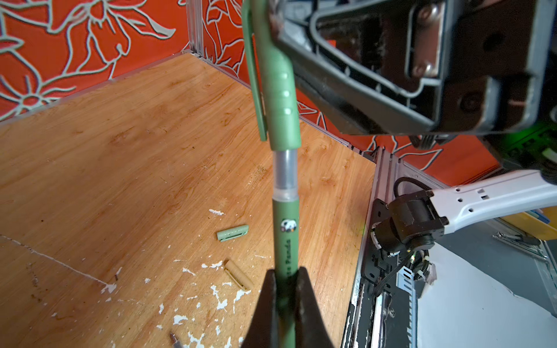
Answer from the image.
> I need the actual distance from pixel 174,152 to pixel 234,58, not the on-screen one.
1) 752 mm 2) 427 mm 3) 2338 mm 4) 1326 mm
2
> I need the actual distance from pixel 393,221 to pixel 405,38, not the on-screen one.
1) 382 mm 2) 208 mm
1
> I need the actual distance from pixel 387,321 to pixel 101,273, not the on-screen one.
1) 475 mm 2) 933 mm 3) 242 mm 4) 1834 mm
1
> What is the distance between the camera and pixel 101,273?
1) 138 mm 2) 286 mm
2
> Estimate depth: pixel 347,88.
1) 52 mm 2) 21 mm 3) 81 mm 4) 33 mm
3
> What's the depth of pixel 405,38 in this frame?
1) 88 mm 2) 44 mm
1
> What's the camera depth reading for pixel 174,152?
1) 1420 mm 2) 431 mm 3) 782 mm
2
